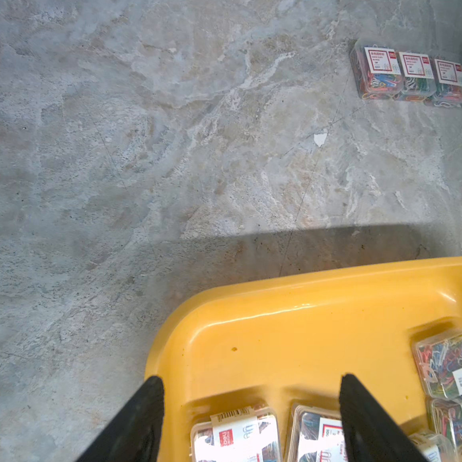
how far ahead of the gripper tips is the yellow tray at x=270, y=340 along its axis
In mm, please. Approx. 117 mm
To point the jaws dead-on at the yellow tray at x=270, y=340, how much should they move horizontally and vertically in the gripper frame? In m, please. Right 0.018 m and down 0.106 m
